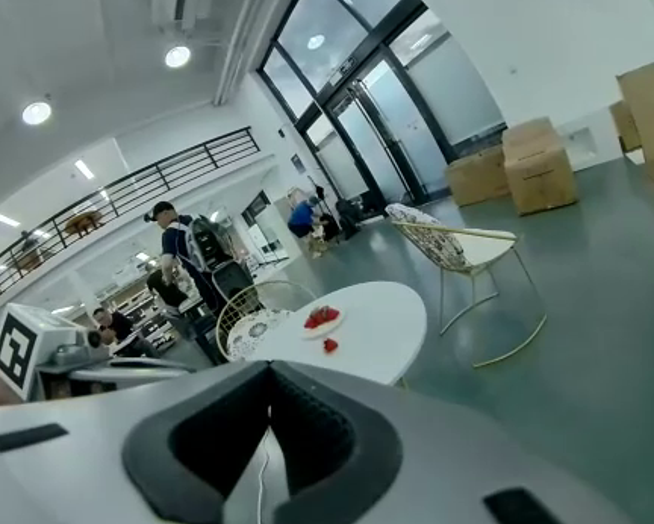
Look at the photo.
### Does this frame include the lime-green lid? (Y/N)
N.

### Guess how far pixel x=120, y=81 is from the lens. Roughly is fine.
271 cm.

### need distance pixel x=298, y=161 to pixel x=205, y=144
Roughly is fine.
228 cm.

